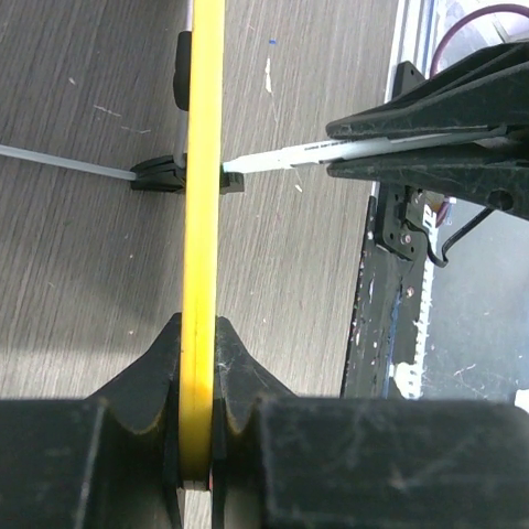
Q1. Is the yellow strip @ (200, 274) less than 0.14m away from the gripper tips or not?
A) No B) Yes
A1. B) Yes

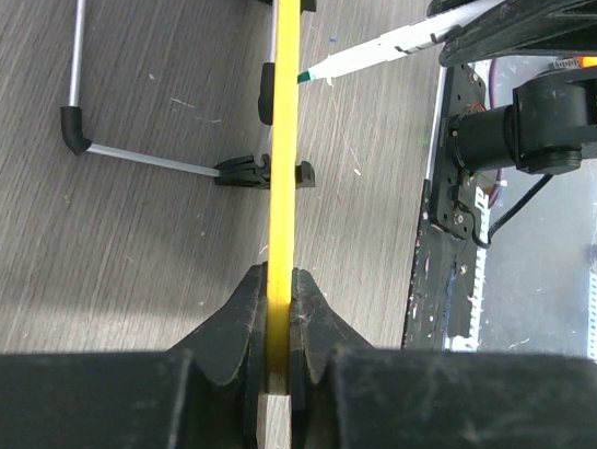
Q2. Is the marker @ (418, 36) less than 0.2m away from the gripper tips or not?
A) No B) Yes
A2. B) Yes

